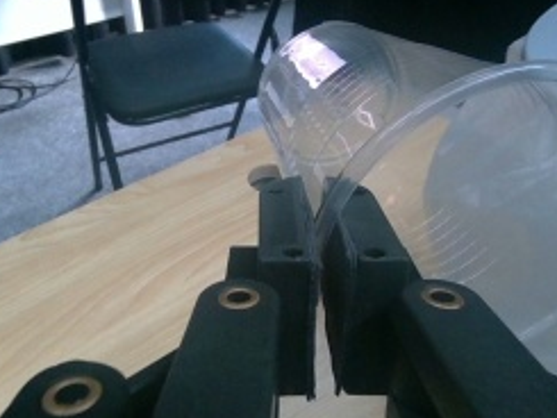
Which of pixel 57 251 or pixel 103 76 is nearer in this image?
pixel 57 251

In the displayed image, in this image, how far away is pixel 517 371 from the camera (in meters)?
0.060

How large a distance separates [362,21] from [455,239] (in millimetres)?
1407

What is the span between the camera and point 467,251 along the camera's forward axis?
17.3cm

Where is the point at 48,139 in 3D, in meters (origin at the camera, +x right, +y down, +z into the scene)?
(-0.766, -0.231, 1.610)

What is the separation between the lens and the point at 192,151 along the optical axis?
5.169 feet

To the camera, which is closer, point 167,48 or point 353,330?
point 353,330

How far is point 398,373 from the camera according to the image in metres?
0.080

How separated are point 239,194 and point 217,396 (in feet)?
1.449

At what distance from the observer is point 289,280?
0.082 meters

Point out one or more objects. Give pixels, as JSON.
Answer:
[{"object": "clear plastic cup", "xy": [476, 176]}]

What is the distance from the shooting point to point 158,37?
119.6 centimetres

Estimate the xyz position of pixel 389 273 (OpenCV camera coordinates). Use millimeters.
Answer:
(18, 10, 80)

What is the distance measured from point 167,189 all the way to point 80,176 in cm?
109.2

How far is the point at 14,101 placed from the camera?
177.6 centimetres

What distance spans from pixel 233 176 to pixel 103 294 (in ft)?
0.610

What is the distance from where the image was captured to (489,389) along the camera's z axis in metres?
0.057

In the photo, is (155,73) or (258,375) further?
(155,73)
